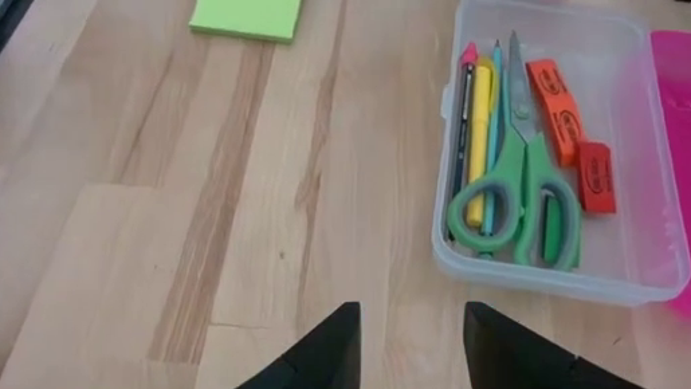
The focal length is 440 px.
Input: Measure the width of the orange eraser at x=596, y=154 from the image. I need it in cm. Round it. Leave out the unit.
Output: 2
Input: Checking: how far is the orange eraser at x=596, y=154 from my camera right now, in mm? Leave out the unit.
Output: 279
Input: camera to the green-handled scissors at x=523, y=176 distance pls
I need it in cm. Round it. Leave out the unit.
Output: 27
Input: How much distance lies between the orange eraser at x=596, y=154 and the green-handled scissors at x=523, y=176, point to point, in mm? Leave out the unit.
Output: 56
